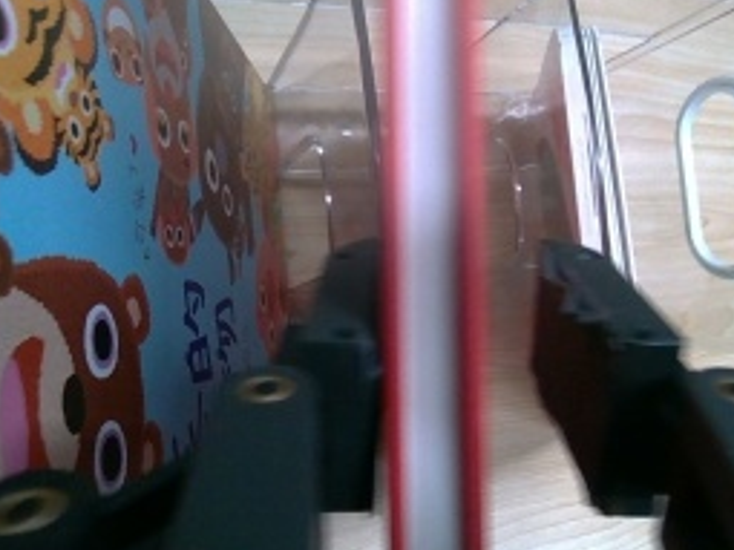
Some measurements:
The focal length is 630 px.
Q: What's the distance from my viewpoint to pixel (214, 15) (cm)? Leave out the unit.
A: 19.9
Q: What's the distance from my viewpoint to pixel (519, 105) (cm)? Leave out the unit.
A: 34.3
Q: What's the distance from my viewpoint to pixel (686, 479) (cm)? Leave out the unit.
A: 7.0
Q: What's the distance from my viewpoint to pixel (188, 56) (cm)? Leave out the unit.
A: 16.8
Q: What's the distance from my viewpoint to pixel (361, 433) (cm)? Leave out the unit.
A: 8.1
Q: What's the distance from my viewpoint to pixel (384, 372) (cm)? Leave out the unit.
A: 8.3
